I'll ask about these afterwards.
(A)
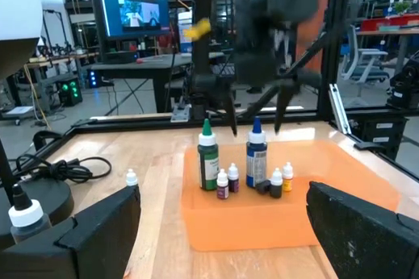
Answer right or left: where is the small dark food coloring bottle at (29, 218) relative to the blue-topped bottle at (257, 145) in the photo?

Left.

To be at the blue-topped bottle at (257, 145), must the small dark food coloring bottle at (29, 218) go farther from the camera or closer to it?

Farther.

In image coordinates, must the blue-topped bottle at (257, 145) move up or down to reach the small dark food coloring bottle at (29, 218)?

Down.

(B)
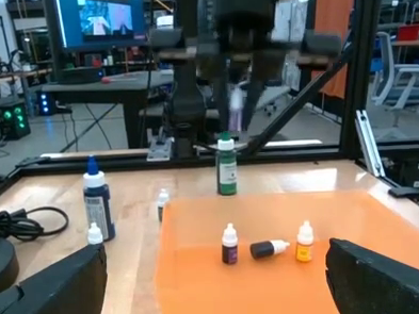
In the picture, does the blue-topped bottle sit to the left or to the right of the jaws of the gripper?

Left.

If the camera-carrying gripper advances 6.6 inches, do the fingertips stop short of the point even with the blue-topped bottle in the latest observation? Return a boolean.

True

